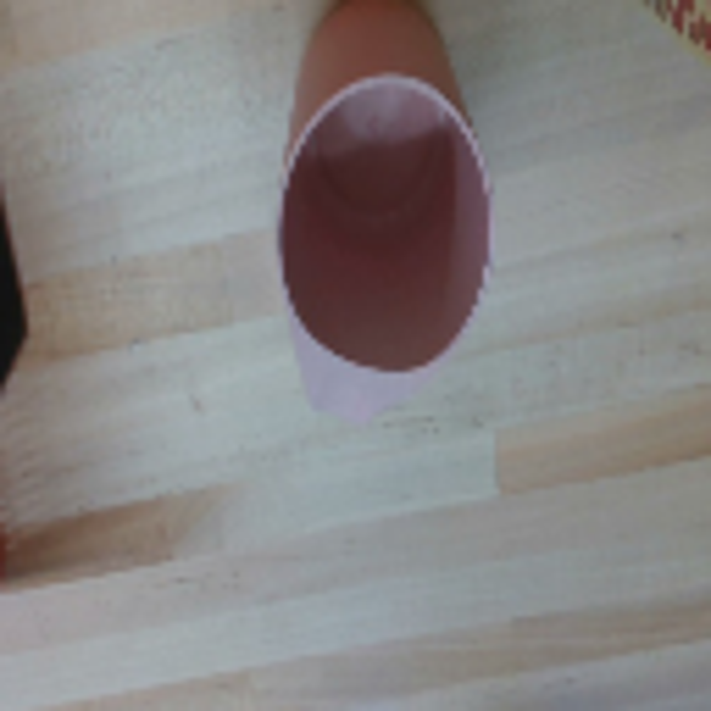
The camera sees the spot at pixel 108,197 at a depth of 341mm.
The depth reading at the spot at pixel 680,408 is 386mm.
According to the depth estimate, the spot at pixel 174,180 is 339mm from the camera.
